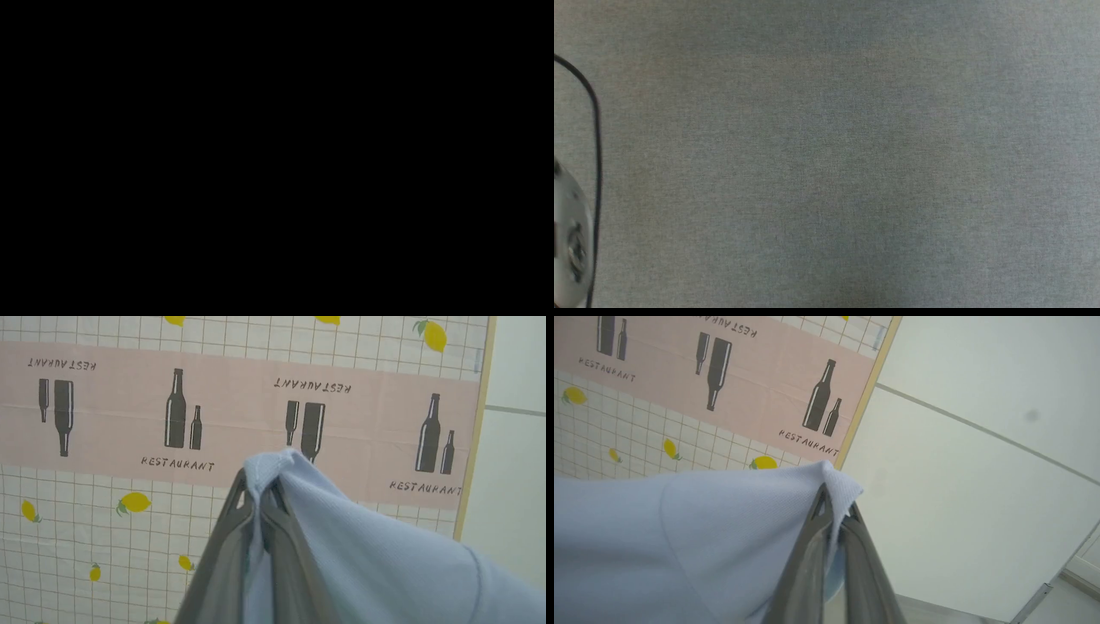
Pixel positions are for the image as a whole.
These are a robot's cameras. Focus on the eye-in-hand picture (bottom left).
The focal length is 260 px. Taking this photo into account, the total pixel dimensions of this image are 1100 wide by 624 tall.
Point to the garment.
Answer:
(388,573)

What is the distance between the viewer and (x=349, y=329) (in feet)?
1.93

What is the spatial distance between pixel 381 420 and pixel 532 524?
2.302ft

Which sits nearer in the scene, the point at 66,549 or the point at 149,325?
the point at 149,325

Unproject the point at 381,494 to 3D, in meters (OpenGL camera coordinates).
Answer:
(0.259, -0.058, -0.657)

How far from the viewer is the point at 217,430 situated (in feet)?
1.97

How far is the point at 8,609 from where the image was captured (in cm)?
63.8

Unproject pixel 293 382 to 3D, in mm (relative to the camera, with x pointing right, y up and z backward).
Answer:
(45, 203, -597)

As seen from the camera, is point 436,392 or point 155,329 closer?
point 155,329

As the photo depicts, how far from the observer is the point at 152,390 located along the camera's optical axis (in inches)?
22.50

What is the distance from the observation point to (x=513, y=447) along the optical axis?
83.5 cm

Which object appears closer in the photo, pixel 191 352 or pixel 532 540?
pixel 191 352

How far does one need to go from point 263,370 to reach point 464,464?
0.53m

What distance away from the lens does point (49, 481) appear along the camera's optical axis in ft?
1.92

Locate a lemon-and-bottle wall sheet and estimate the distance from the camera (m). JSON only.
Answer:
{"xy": [119, 406], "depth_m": 0.570}

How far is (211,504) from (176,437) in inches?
7.10

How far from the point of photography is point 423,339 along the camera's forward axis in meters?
0.61

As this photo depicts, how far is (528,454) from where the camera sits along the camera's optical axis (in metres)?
0.84

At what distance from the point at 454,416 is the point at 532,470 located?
1.485 ft
